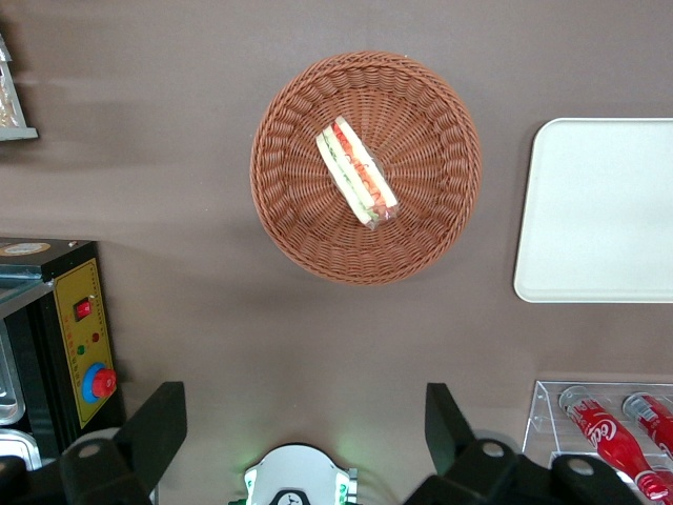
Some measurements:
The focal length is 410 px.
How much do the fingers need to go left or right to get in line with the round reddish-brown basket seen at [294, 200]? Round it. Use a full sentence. To be in line with the round reddish-brown basket, the fingertips should slide 5 centimetres to the left.
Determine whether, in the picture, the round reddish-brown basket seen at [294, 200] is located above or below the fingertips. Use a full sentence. The round reddish-brown basket seen at [294, 200] appears above the fingertips in the picture.
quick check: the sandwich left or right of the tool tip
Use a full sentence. Horizontally, the sandwich is offset from the gripper to the right.
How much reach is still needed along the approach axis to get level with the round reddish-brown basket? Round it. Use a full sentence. The gripper's remaining advance to be level with the round reddish-brown basket is 42 centimetres.
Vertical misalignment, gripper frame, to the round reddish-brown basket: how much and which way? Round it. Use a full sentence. In the gripper's frame, the round reddish-brown basket's up/down displacement from the approach line is 6 centimetres up.
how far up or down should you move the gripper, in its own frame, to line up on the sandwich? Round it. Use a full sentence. Looking through the wrist camera, the vertical separation between the gripper's forward line and the sandwich is 10 centimetres up.
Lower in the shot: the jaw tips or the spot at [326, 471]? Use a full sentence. In the shot, the spot at [326, 471] appears lower than the jaw tips.
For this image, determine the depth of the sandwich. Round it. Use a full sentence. The range from the camera to the sandwich is 48 centimetres.
